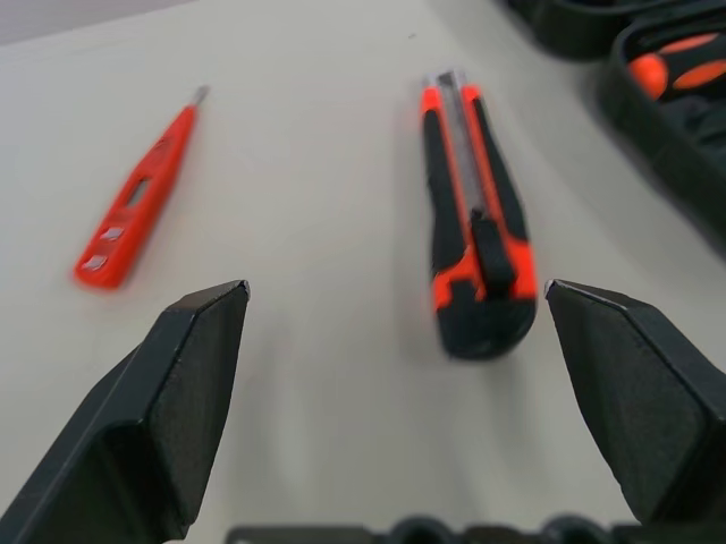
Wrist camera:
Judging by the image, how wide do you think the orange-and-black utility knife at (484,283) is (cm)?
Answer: Close to 3.4 centimeters.
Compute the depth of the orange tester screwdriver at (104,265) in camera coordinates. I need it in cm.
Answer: Depth: 16.7 centimeters.
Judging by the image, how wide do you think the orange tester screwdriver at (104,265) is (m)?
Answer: Something like 0.018 meters.
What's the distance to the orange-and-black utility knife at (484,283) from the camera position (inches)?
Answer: Approximately 6.1 inches.
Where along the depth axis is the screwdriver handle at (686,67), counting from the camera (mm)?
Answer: Estimated at 200 millimeters.
